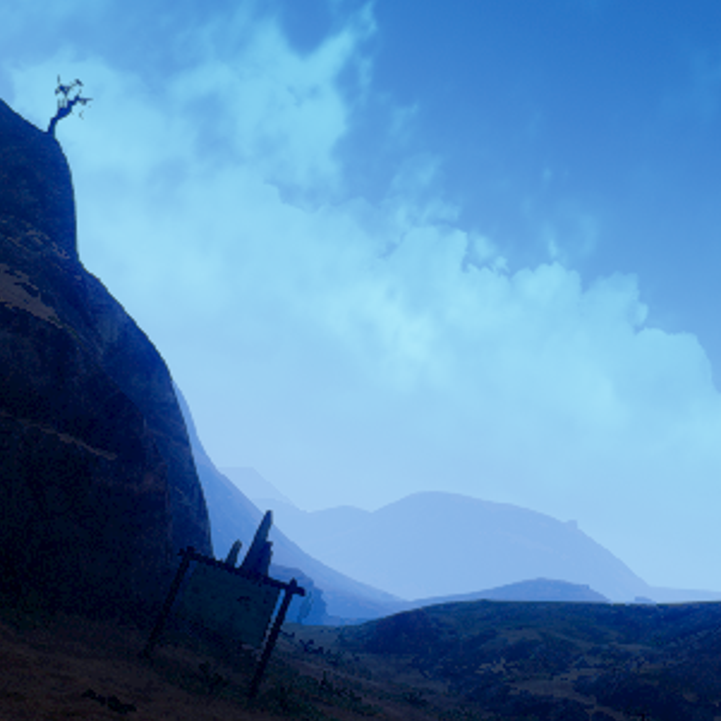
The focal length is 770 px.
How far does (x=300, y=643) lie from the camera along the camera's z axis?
46.9 meters

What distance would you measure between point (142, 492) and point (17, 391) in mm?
4487

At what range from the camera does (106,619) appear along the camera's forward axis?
70.5ft

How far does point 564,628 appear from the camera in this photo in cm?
4981

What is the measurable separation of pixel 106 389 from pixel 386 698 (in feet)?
46.0

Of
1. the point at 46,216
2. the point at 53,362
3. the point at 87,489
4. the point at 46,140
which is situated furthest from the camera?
the point at 46,140

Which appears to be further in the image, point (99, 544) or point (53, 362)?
point (53, 362)

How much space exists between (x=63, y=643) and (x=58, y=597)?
3.52 meters

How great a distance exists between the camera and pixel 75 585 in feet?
68.7

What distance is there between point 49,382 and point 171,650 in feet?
28.1

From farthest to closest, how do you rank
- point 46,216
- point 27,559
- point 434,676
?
point 46,216 → point 434,676 → point 27,559

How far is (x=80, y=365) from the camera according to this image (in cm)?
2569

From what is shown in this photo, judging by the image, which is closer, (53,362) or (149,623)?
(149,623)

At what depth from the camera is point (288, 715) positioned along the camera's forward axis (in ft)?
54.9

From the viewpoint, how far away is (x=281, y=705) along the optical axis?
660 inches

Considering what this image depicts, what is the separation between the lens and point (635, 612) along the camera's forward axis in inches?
2060

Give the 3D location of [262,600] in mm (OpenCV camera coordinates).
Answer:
(-1875, 4806, 17758)

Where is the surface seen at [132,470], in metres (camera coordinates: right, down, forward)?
(-6.36, 2.88, 24.35)

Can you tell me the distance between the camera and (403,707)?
26889 mm

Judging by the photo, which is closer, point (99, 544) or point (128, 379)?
point (99, 544)

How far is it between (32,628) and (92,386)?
10.3 metres

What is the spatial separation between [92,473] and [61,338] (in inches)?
208

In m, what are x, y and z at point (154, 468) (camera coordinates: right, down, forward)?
(-5.99, 2.94, 25.30)
